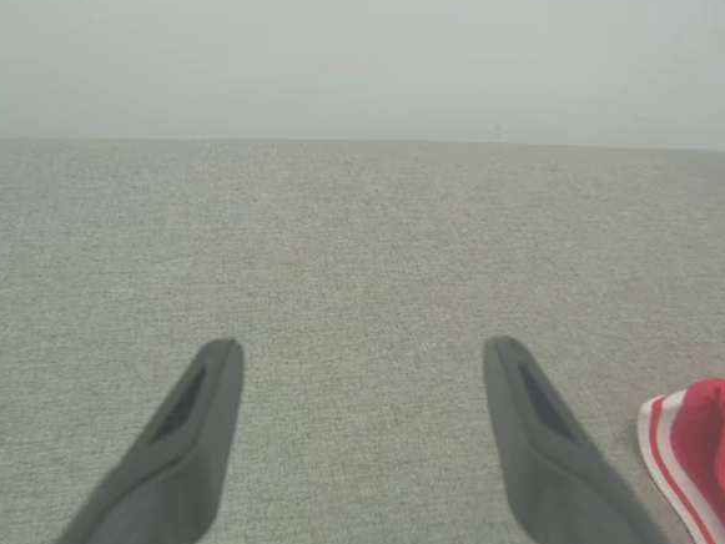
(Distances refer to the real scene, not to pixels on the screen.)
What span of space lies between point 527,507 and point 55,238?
310mm

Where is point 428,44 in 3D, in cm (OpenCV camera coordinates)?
(6.5, -22.0, 60.2)

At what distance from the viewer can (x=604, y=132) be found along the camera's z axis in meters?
0.689

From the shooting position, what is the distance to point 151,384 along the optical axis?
250 mm

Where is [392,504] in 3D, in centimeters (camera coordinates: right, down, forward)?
(1.1, 8.5, 21.8)

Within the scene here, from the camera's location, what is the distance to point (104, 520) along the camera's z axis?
6.8cm

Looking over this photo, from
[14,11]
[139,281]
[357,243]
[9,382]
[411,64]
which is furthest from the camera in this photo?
[411,64]

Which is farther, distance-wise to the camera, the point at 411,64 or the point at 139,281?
the point at 411,64

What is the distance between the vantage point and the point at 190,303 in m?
0.291

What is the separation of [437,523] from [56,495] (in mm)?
133

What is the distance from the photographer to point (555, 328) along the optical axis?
0.298m

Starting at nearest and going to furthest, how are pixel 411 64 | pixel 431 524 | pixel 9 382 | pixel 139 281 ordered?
pixel 431 524 → pixel 9 382 → pixel 139 281 → pixel 411 64

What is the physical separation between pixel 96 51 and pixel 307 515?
1.621ft

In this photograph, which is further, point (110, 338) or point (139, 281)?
point (139, 281)

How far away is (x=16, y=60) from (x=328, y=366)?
46.3cm

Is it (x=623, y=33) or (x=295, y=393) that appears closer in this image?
(x=295, y=393)

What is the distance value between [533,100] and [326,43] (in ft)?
0.747

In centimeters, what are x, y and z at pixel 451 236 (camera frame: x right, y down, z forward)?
(5.2, -2.1, 35.7)

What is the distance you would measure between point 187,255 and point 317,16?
0.337 m

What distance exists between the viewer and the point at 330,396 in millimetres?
253

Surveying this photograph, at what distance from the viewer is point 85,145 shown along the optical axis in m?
0.438

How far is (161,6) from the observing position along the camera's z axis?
0.545 meters

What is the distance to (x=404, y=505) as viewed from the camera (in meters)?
0.217
